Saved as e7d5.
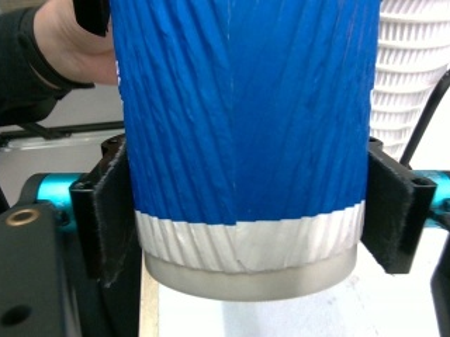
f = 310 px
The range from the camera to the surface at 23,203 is 79 millimetres.
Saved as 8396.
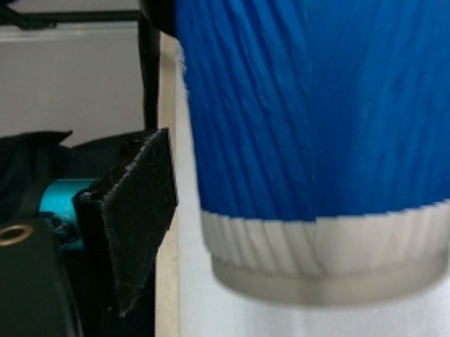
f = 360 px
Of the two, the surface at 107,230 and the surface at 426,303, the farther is the surface at 426,303.
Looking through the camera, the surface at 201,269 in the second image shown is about 220 millimetres away.
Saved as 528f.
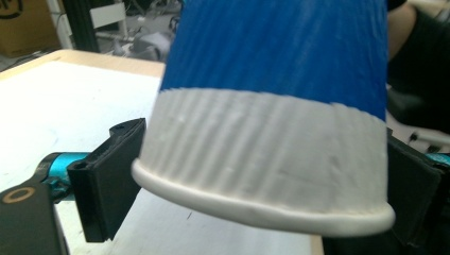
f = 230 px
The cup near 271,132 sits 53 millimetres from the camera.
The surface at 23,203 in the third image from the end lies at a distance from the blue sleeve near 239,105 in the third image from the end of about 63 millimetres.
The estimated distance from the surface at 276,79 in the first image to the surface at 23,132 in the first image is 1810 millimetres.
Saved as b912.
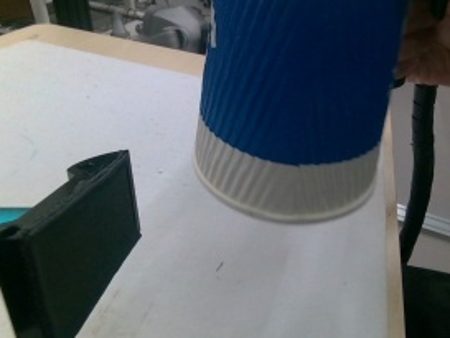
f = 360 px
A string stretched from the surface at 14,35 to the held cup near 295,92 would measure 605 millimetres.
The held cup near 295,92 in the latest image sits 102 millimetres from the camera.
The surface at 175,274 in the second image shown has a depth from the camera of 220 millimetres.
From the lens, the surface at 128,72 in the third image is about 464 millimetres away.
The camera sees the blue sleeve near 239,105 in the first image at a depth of 62 millimetres.
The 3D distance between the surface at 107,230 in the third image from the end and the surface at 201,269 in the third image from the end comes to 155 millimetres.
